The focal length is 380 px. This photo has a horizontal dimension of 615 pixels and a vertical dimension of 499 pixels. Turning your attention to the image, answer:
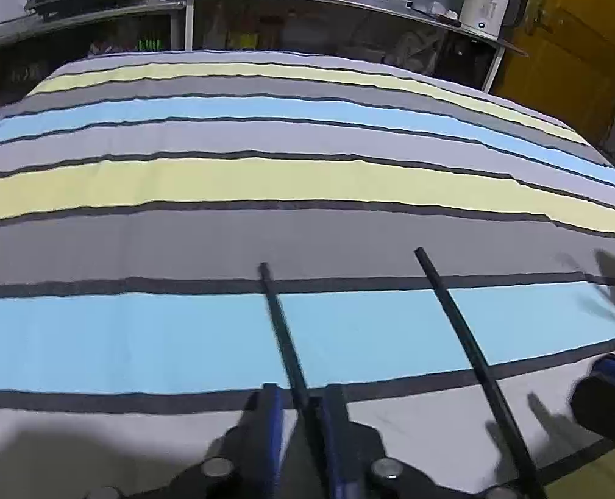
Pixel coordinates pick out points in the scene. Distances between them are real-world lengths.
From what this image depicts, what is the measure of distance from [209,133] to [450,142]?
193 millimetres

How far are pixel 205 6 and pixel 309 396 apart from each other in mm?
1322

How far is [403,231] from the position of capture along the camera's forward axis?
198mm

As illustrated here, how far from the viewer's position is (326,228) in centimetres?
18.8

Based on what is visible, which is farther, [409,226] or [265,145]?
[265,145]

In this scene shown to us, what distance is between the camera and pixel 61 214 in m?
0.169

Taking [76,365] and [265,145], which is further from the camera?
[265,145]

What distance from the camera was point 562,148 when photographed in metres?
0.389

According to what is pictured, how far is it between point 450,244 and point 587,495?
149mm

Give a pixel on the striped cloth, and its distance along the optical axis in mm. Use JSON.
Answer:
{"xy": [247, 177], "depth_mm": 210}

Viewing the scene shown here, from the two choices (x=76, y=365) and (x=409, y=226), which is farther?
(x=409, y=226)

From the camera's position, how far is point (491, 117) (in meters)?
0.389

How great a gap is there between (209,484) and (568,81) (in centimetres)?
186.1

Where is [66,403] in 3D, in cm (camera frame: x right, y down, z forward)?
(-8.7, 5.2, 10.5)

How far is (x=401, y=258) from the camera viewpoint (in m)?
0.183

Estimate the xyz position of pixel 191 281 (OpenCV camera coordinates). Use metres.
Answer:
(-0.049, 0.013, 0.153)

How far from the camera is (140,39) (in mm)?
883

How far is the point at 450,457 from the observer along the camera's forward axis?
11.4 cm
